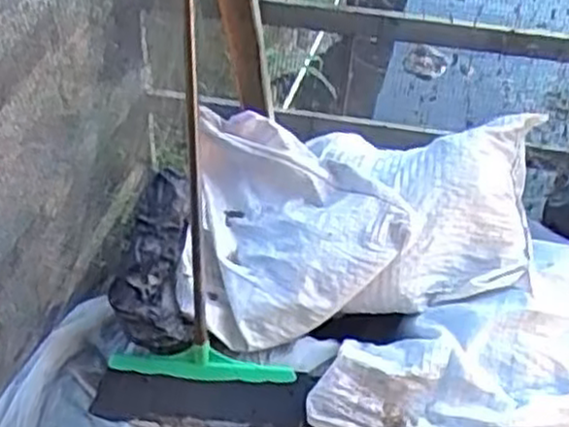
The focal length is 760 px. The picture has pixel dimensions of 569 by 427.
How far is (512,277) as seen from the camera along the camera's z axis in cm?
145.8

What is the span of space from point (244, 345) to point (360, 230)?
0.316 m

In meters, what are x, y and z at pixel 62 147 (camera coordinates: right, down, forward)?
(-0.307, -0.092, 1.078)

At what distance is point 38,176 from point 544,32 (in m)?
1.456

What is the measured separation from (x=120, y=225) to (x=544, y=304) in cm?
143.4

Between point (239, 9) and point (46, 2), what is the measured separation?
721 millimetres

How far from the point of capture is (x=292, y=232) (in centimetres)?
150.9

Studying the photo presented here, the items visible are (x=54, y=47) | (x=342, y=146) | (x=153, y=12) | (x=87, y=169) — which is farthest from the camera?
(x=153, y=12)

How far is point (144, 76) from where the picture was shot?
2.300 m

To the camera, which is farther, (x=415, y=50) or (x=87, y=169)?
(x=415, y=50)

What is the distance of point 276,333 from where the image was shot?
57.18 inches

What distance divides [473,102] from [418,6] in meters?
0.322

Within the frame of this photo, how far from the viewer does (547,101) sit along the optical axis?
2.177 meters

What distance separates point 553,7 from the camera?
190.5 cm

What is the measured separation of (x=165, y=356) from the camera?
144.1 centimetres

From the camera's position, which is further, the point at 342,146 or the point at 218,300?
the point at 342,146

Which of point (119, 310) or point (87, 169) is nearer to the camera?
point (87, 169)

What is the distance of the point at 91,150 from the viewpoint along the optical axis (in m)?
1.209

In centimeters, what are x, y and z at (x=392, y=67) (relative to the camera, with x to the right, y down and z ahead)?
(32.3, -43.4, 225.3)

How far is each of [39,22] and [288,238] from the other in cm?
69.5

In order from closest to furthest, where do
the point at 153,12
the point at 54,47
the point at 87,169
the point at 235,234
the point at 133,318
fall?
the point at 54,47
the point at 87,169
the point at 133,318
the point at 235,234
the point at 153,12

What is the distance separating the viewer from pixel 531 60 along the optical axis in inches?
80.79

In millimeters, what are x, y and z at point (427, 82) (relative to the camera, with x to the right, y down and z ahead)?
(440, -403, 2316)
